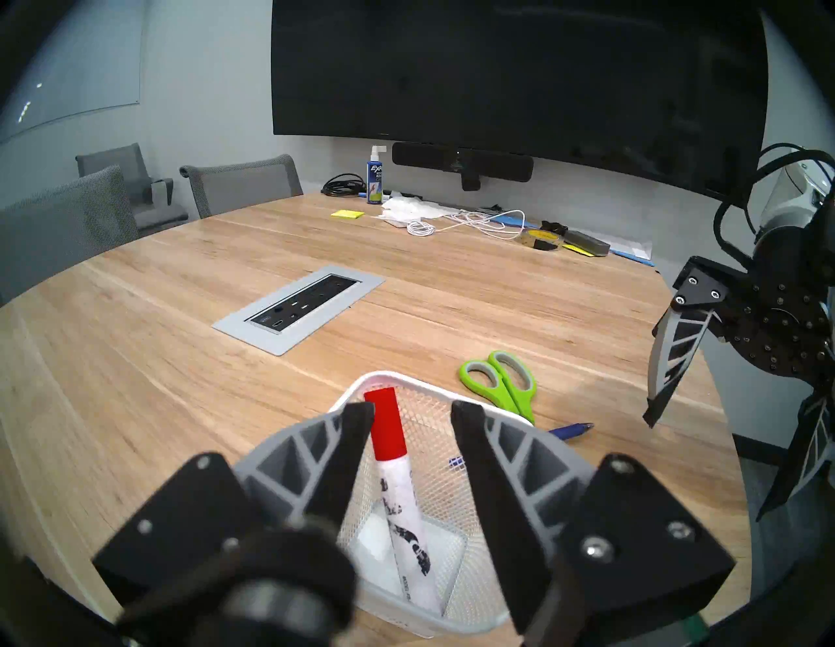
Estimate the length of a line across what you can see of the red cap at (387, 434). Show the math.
True size: about 3.6 cm
Edges: (378, 389), (392, 459)
Size in the image = sqrt((392 - 378)^2 + (459 - 389)^2) = 71 px
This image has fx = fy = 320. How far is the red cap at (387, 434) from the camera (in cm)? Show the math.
Distance from the camera = focal length * true size / size in the image = 320 * 3.6 / 71 = 16.2 cm
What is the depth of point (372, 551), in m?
0.185
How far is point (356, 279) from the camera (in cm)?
52.8
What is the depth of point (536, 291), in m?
0.554
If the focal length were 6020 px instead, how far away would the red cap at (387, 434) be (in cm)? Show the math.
Distance from the camera = focal length * true size / size in the image = 6020 * 3.6 / 71 = 305.2 cm
